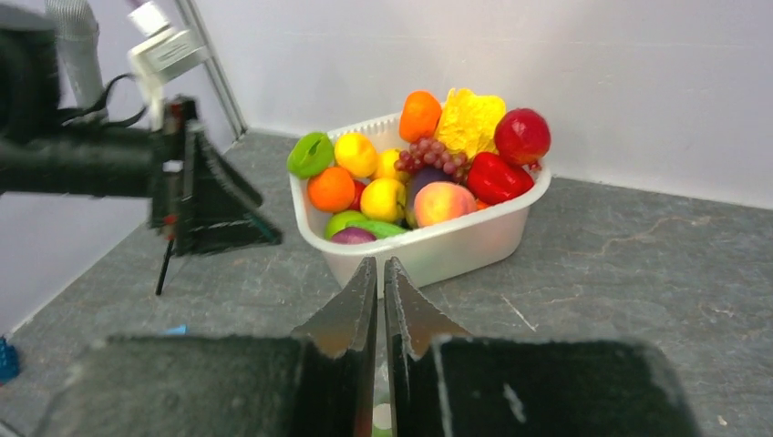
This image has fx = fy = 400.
the white basket at 441,250 lateral offset from jaws: right: 3 in
the red toy fruit at 521,132 horizontal offset from tool tip: right: 7 in
the red toy fruit at 521,132 depth along approach from the jaw tips: 13 in
end effector advance needed to reach the white basket at 441,250: 8 in
